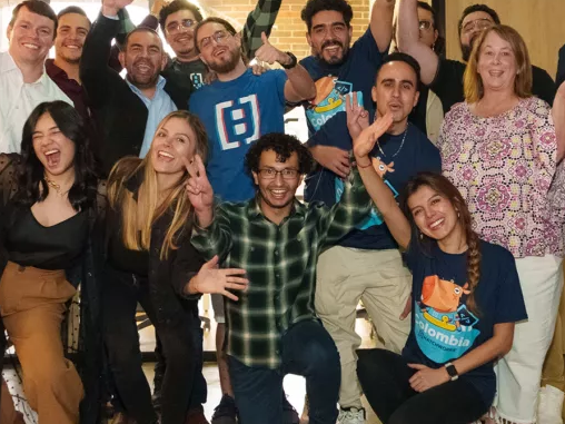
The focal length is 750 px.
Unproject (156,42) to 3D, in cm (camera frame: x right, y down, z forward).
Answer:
(-58, -79, 353)

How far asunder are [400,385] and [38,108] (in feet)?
5.69

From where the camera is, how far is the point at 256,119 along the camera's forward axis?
3327 millimetres

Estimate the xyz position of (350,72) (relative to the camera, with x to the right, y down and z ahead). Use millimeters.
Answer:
(306, -619, 3310)

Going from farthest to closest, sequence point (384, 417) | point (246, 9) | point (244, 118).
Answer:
point (246, 9), point (244, 118), point (384, 417)

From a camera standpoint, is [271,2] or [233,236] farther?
[271,2]

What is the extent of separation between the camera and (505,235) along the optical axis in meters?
2.80

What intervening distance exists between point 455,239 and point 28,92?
6.33 ft

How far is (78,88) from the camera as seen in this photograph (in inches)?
141

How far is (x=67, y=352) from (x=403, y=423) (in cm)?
142

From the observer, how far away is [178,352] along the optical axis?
295 cm

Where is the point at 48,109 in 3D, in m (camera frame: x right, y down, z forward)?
(-0.89, -0.39, 2.94)

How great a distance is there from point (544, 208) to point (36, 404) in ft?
6.67

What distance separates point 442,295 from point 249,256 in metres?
0.73

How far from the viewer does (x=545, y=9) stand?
15.7 ft

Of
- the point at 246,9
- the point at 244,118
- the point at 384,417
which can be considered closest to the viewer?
the point at 384,417

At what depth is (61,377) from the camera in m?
2.86

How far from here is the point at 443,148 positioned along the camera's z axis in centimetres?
300

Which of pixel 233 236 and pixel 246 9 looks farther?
pixel 246 9

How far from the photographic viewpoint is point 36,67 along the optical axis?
3390mm

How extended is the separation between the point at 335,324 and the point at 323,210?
48 cm

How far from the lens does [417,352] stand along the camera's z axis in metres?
2.82
